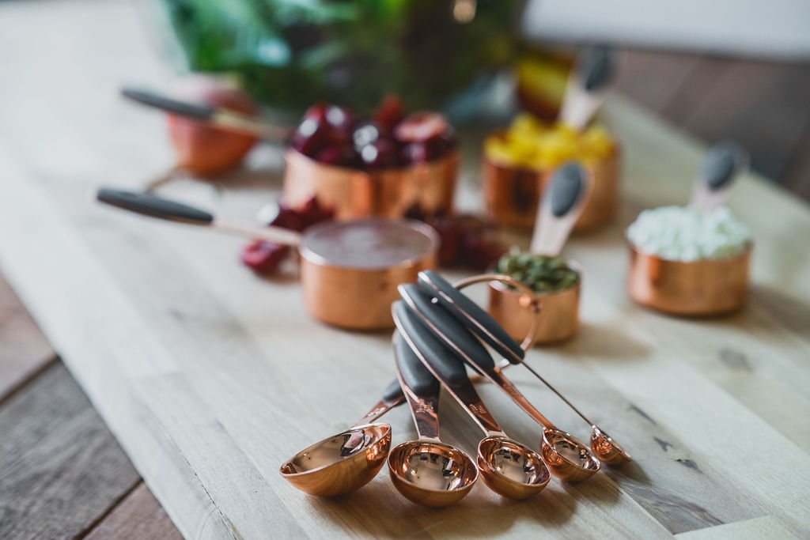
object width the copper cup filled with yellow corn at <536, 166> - 0.074 m
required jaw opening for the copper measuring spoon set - 0.114 m
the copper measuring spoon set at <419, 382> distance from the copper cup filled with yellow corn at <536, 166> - 0.227 m
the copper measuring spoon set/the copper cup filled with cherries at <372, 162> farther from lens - The copper cup filled with cherries
